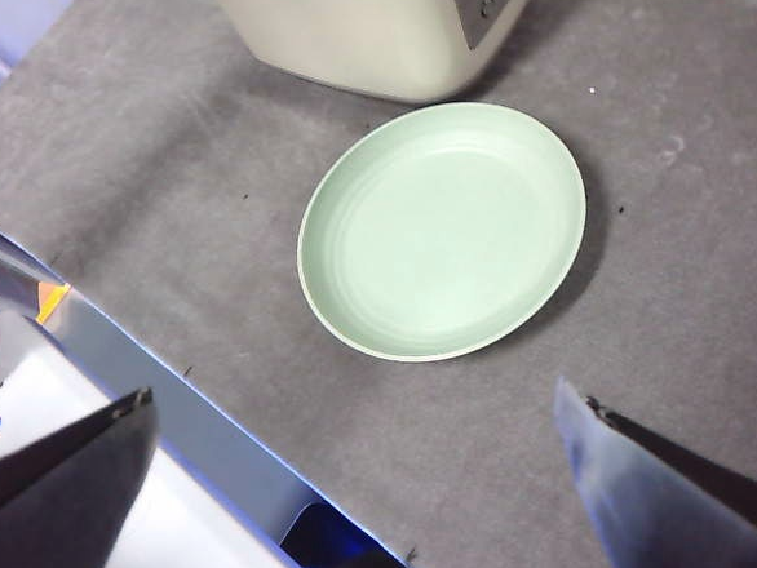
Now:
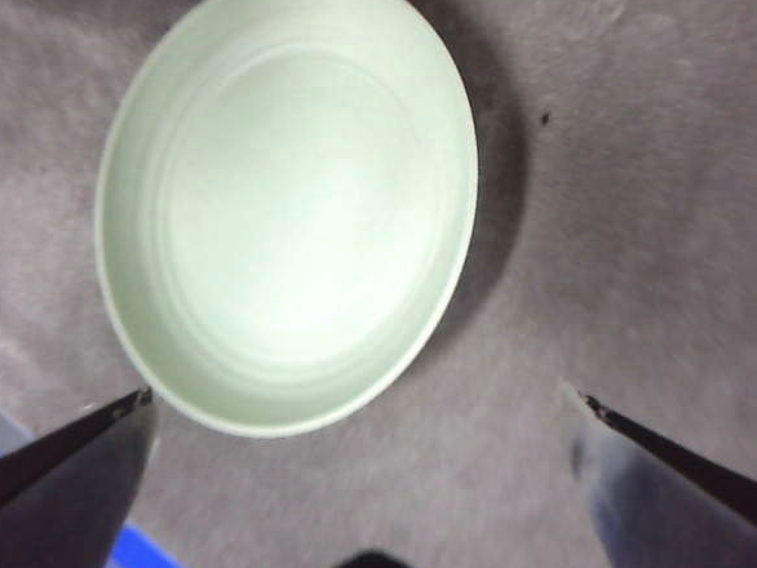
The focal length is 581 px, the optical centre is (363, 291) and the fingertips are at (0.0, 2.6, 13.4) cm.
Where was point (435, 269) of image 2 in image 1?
[543, 279]
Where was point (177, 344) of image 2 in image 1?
[340, 309]
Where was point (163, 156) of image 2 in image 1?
[353, 196]
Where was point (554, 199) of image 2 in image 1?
[622, 251]
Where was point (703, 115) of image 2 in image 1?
[716, 219]
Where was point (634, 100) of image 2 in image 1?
[676, 206]
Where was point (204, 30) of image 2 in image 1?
[403, 129]
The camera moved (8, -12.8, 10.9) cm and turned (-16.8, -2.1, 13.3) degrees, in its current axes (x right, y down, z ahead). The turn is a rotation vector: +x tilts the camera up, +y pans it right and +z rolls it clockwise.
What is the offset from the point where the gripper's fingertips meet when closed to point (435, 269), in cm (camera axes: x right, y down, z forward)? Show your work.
Match in image 1: (543, 279)
Lens distortion: small
Corrected for the turn = (543, 279) rotated by (16.8, 2.1, -13.3) degrees = (550, 54)
Shift in y = 54 − 269 = -215 px
Pixels from centre = 54 − 291 = -237 px
Depth = (focal length × move down − pixels from centre × move ahead) / shift = (581 × (-12.8) − (-237) × 10.9) / (-215) = (-7436.8 − (-2583.3)) / (-215) = -4853.5 / (-215) = 22.6 cm
Right of the camera = (x − centre x) × depth / focal length = (435 − 363) × 22.6 / 581 = 2.8 cm
Down from the camera = (y − centre y) × depth / focal length = (269 − 291) × 22.6 / 581 = -0.9 cm
From the fingertips = (right, down, depth) − fingertips = (2.8, -0.9, 22.6) − (0.0, 2.6, 13.4) = (2.8, -3.5, 9.2) cm
If I closed now, would that point be between the fingertips? no
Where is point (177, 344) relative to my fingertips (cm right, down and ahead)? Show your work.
Match in image 1: (340, 309)
Lens distortion: small
Corrected for the turn = (340, 309) rotated by (16.8, 2.1, -13.3) degrees = (346, 139)
Shift in y = 139 − 344 = -205 px
Pixels from centre = 139 − 291 = -152 px
Depth = (focal length × move down − pixels from centre × move ahead) / shift = (581 × (-12.8) − (-152) × 10.9) / (-205) = (-7436.8 − (-1656.8)) / (-205) = -5780 / (-205) = 28.2 cm
Right of the camera = (x − centre x) × depth / focal length = (177 − 363) × 28.2 / 581 = -9.0 cm
Down from the camera = (y − centre y) × depth / focal length = (344 − 291) × 28.2 / 581 = 2.6 cm
From the fingertips = (right, down, depth) − fingertips = (-9.0, 2.6, 28.2) − (0.0, 2.6, 13.4) = (-9.0, 0.0, 14.8) cm
If I closed now, would that point be between the fingertips? no
